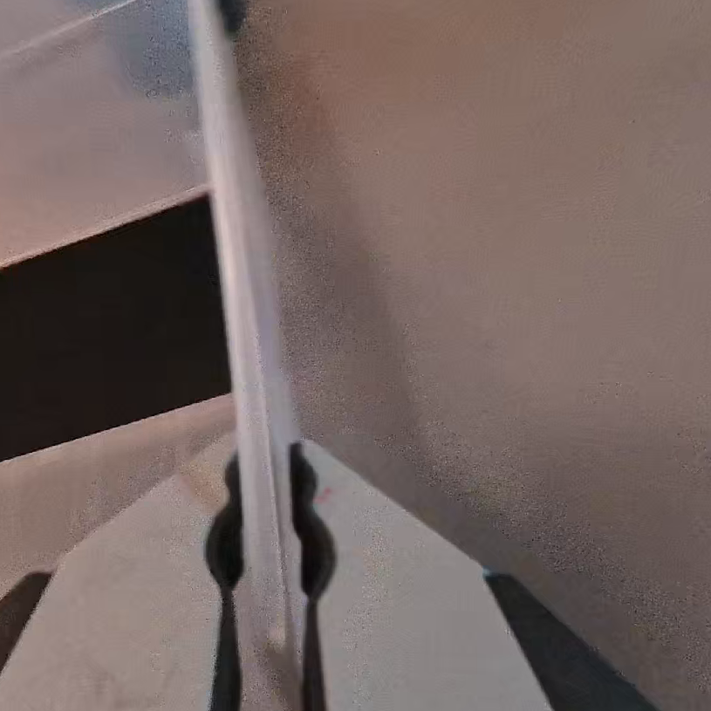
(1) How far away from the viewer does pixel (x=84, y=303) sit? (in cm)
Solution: I'd say 20.6 centimeters.
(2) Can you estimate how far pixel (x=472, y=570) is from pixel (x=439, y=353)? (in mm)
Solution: ~157 millimeters
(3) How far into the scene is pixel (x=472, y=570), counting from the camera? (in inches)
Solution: Estimated at 3.7 inches.
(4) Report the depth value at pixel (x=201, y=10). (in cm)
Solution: Estimated at 22.1 centimeters.
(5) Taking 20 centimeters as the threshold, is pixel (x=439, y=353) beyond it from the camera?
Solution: yes
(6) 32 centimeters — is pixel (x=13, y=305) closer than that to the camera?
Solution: yes
